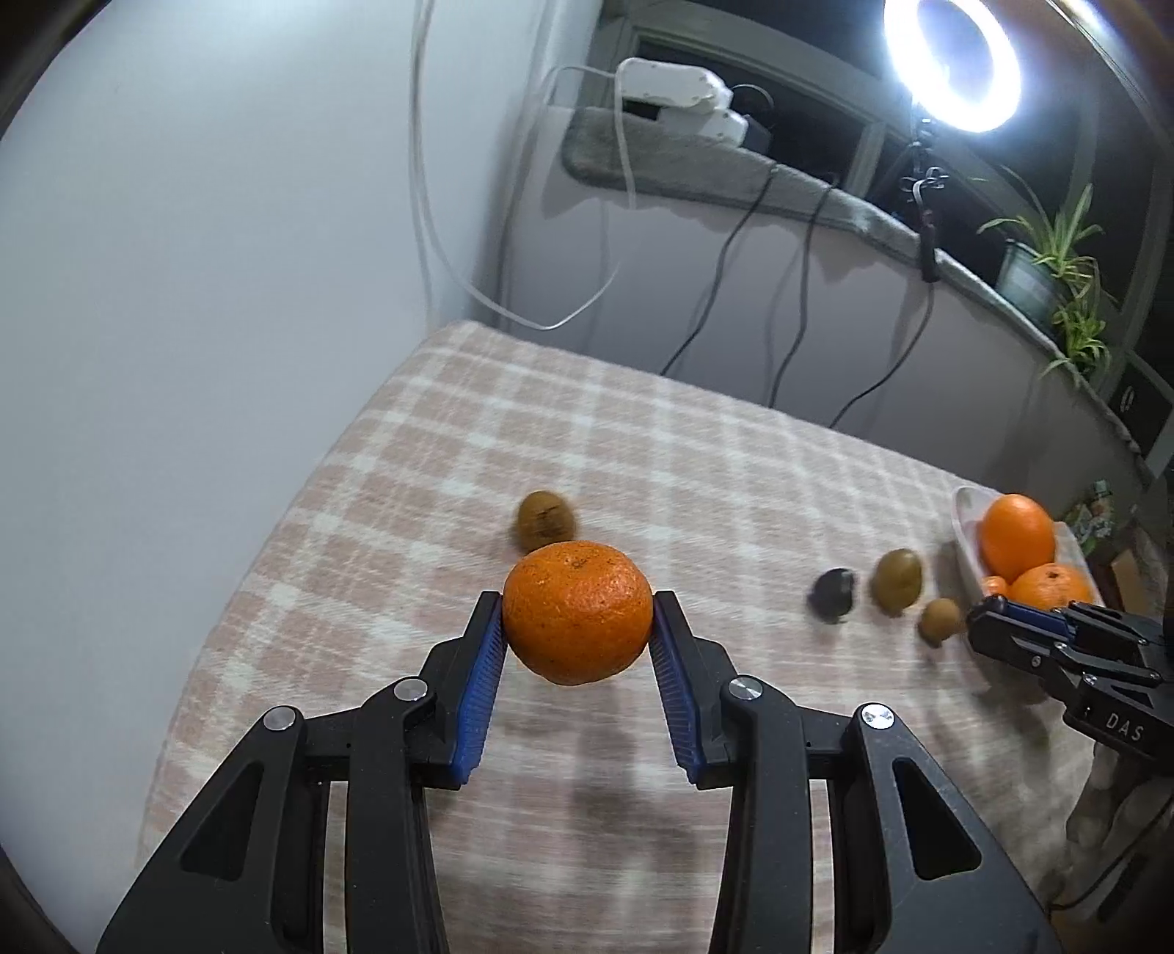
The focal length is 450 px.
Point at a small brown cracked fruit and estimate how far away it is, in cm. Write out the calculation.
Location: (545, 518)
Endpoints: (511, 529), (572, 509)
Span in pixels = sqrt((572 - 511)**2 + (529 - 509)**2) = 64 px
Actual span ~ 2.7 cm
Depth = focal length * actual span / span in pixels = 450 * 2.7 / 64 = 19.0 cm
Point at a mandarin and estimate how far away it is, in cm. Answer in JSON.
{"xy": [578, 611], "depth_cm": 10.1}
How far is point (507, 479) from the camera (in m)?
0.22
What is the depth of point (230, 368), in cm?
12.0
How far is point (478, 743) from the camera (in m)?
0.07
